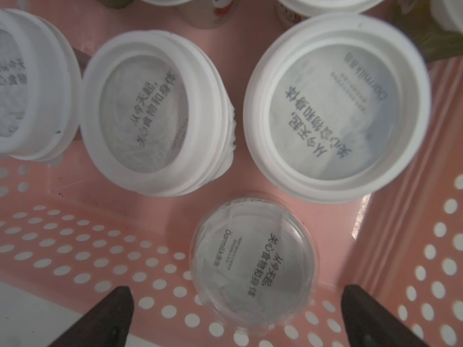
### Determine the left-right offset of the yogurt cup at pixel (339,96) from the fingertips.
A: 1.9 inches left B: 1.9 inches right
B: 1.9 inches right

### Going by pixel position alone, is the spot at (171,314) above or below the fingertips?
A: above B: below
B: below

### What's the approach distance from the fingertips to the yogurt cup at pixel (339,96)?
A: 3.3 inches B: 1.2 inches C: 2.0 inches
B: 1.2 inches

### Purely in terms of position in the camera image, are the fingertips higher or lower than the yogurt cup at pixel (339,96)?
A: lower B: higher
A: lower

